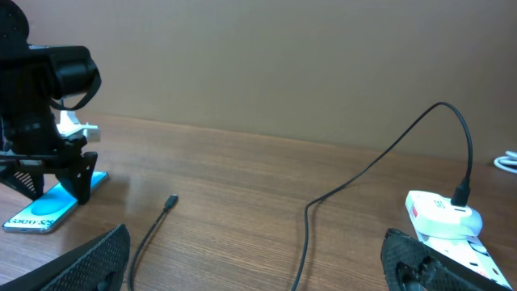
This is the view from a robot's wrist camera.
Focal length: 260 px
### If the white adapter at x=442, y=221 swapped spots with whatever lies at the centre of the frame, would the white adapter head right or left?
left

### Were the phone and the white adapter swapped, would the camera then see the white adapter to the right or left of the phone?
left

### If the photo were mistakenly rotated 180 degrees and then flipped left-to-right, which side of centre would the phone be on, left or right?
left

